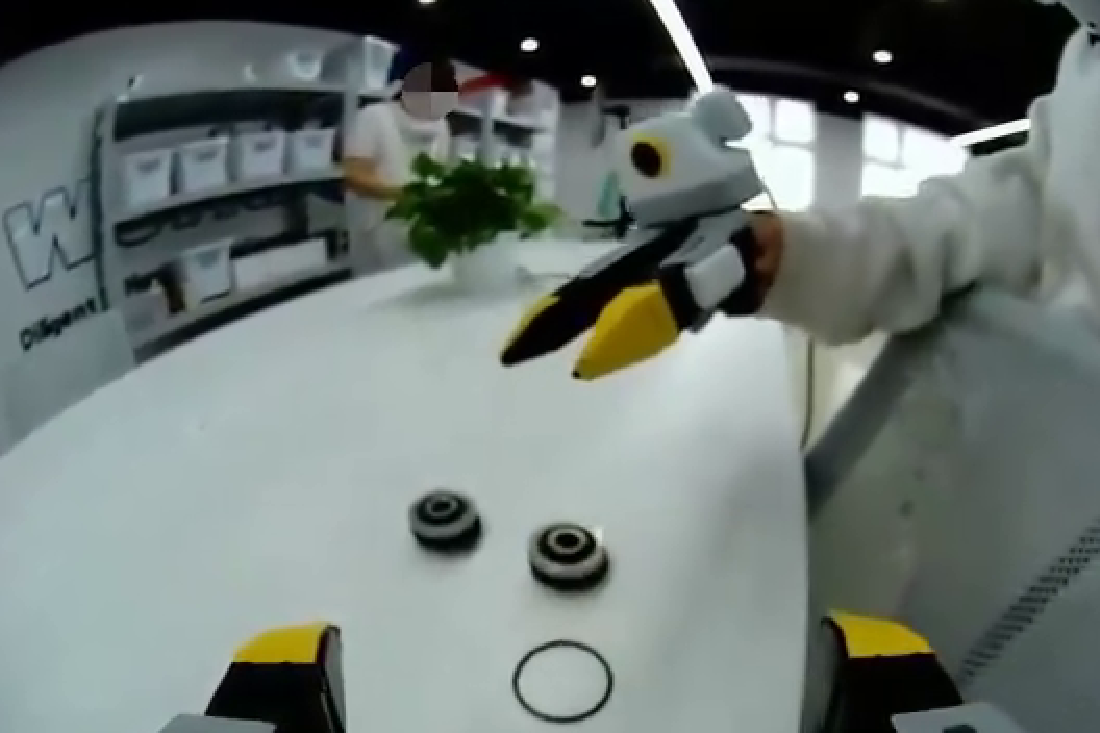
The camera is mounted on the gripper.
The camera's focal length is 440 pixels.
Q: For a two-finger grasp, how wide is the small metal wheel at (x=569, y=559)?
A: approximately 4.0 cm
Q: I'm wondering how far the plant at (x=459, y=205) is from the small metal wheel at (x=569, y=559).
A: approximately 75.7 cm
